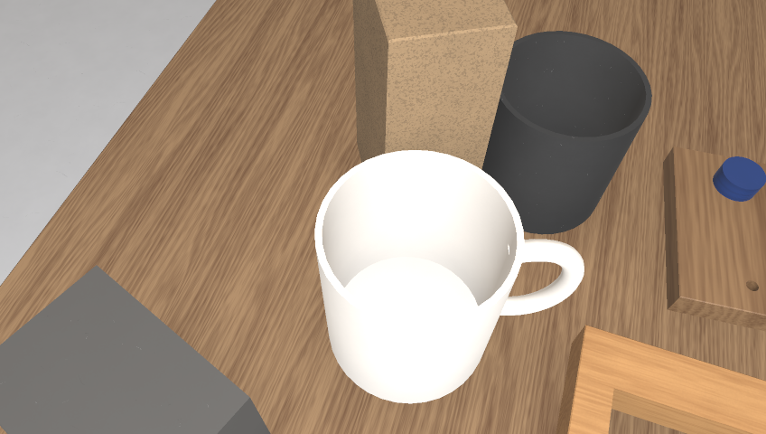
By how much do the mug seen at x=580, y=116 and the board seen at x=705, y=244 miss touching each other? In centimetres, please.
around 4.0 centimeters
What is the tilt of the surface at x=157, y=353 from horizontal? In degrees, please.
around 0 deg
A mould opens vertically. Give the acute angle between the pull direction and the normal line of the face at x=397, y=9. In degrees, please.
around 0 deg
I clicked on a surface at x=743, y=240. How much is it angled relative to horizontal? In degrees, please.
around 0 deg
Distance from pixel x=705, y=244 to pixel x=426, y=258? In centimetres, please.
around 15.9 centimeters
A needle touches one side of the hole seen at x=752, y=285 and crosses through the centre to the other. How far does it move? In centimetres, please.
around 0.7 centimeters
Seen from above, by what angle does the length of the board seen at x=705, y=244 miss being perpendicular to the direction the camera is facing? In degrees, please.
around 76 deg
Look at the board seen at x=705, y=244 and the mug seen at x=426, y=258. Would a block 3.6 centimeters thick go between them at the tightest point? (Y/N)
Y
